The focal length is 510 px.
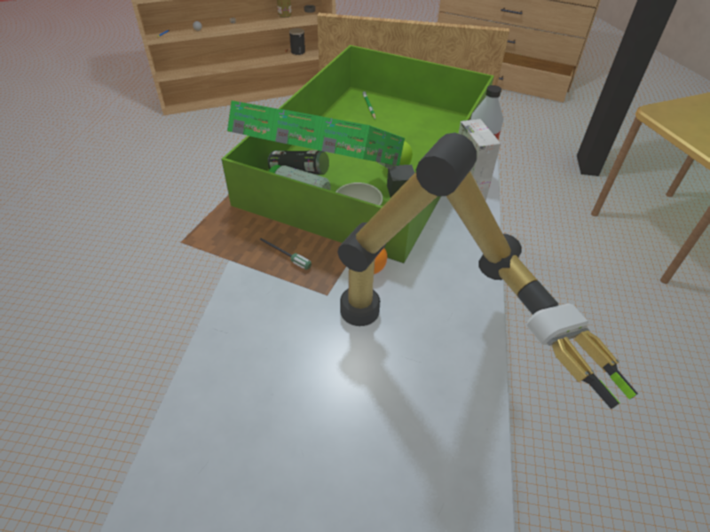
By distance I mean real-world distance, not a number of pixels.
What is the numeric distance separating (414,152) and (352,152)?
16.05 inches

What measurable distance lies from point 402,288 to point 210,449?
1.397 feet

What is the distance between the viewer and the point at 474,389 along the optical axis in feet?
2.617

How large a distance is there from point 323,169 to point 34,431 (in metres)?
1.067

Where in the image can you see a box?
(316, 132)

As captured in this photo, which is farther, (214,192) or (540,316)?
(214,192)

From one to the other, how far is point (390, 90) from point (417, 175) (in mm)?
907

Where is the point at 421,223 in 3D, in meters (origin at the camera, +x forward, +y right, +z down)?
(1.014, 0.132, -0.084)

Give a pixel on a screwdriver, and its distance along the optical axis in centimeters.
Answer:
(294, 257), 96.7 centimeters

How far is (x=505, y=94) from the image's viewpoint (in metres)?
2.709

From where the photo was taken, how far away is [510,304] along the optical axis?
67.17 inches

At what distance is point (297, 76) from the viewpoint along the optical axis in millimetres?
2774

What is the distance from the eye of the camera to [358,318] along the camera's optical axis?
85.9 centimetres

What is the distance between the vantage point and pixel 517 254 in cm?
82.4

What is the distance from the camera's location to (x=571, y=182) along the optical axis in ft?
7.160

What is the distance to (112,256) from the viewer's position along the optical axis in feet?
6.003

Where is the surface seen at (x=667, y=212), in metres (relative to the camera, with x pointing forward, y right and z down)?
(2.053, 1.263, -0.217)

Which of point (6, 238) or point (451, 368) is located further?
point (6, 238)

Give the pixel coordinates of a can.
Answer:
(301, 160)

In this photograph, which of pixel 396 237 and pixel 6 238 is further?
pixel 6 238
